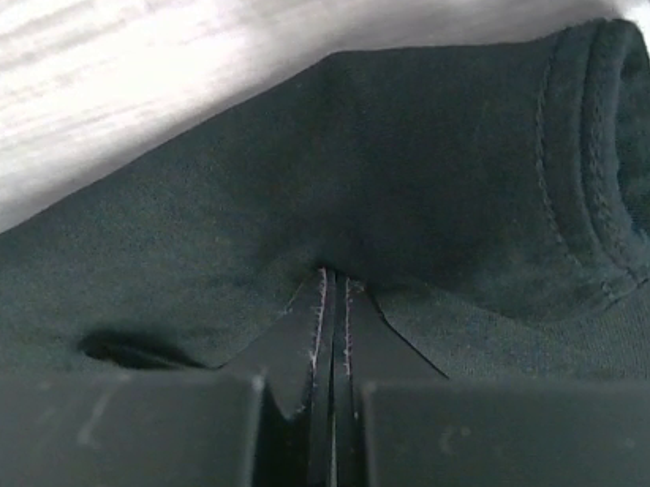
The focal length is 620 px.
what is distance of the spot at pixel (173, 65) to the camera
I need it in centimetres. around 13.0cm
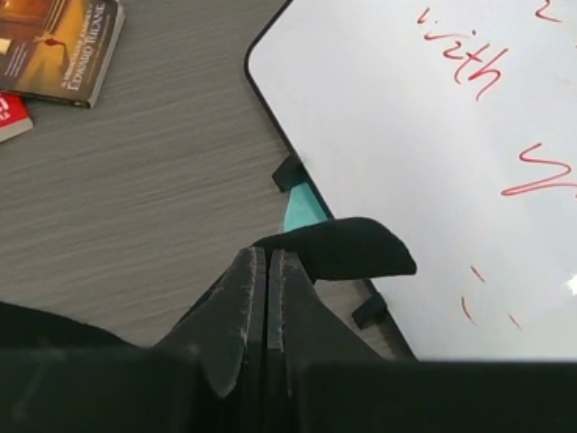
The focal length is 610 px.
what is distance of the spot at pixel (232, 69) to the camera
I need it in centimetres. around 62.9cm
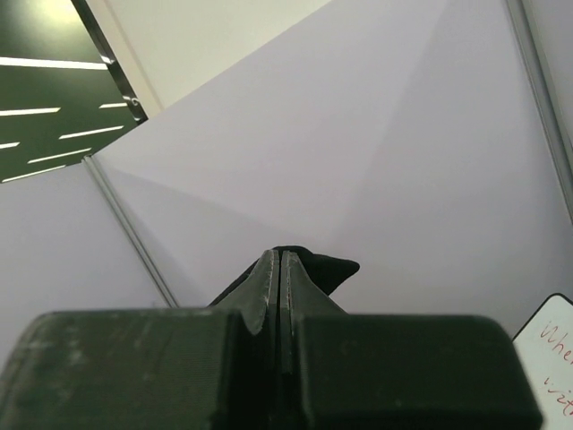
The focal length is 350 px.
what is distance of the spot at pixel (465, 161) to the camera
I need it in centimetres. around 78.4cm
